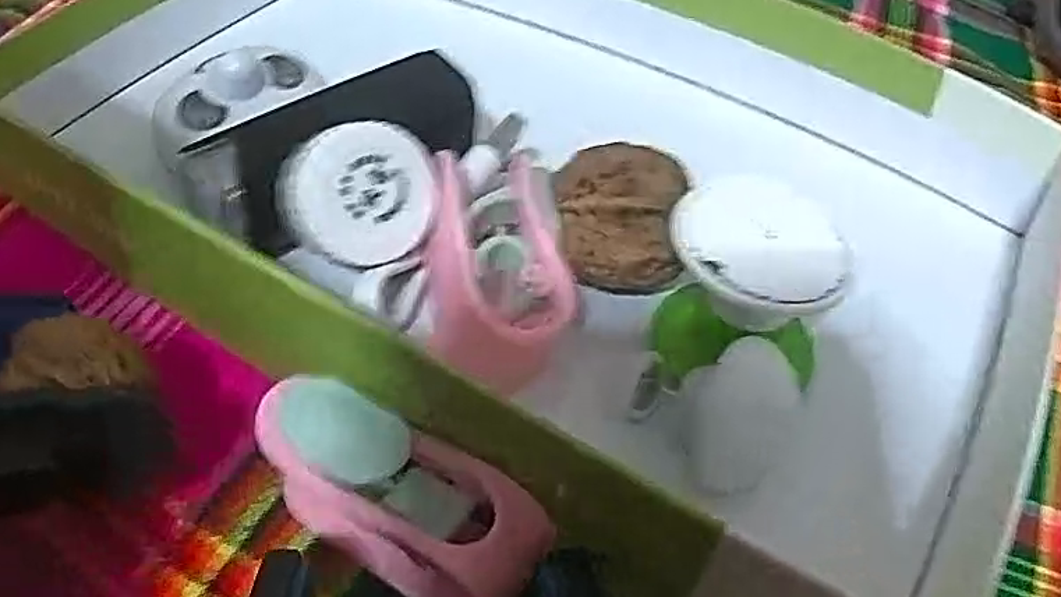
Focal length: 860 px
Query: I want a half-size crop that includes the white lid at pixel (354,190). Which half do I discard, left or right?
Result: right
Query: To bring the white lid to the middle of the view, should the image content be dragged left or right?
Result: right
